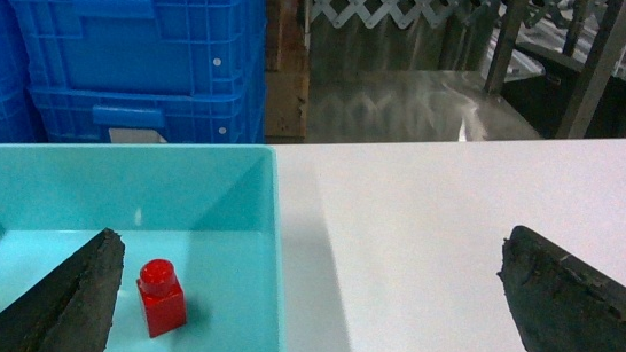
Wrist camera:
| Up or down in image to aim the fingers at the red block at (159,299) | down |
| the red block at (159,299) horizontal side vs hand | left |
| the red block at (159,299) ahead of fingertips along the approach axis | 16.6 cm |
